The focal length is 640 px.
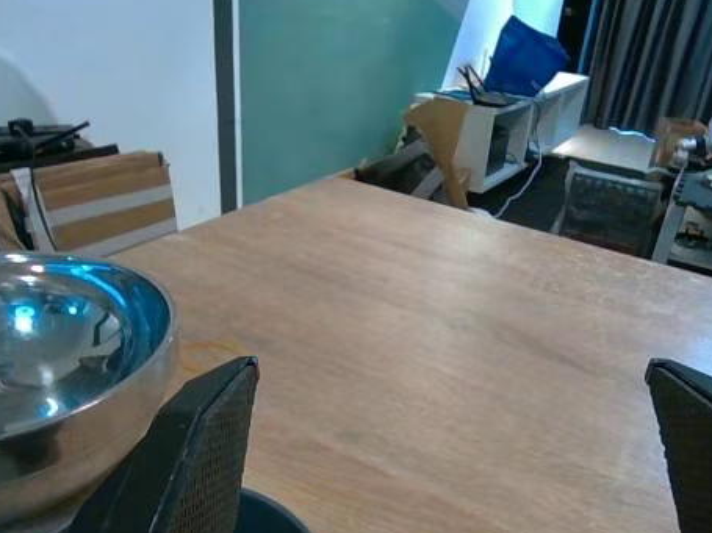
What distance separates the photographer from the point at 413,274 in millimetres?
544

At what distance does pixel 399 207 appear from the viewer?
73.6 cm

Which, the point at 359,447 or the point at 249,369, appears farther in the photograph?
the point at 359,447

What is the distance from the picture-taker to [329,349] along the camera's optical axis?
41.6 cm

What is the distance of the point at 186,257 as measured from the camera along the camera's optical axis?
536 mm

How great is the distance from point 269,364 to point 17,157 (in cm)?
74.1

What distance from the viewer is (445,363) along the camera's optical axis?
41.1cm

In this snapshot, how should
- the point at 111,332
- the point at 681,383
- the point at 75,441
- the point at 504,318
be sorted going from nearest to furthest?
1. the point at 681,383
2. the point at 75,441
3. the point at 111,332
4. the point at 504,318

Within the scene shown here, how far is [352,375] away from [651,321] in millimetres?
256

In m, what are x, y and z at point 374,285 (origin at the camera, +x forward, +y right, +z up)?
(0.516, 0.016, -0.015)

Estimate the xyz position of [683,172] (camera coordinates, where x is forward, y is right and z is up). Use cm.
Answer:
(165.5, 86.6, 24.9)

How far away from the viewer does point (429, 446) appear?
0.333 m

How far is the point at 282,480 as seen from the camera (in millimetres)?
301

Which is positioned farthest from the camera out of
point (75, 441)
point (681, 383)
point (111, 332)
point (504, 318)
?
point (504, 318)

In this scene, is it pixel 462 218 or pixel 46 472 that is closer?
pixel 46 472

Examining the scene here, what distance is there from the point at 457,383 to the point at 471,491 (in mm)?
95

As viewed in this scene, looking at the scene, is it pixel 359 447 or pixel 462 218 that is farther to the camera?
pixel 462 218

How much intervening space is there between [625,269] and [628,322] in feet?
0.422

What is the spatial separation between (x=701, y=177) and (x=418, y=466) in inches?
59.92

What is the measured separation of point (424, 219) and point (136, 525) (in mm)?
640

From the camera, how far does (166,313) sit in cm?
30.4

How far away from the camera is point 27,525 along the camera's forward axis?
0.848ft

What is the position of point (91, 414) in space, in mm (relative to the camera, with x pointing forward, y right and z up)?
(230, -95, -53)
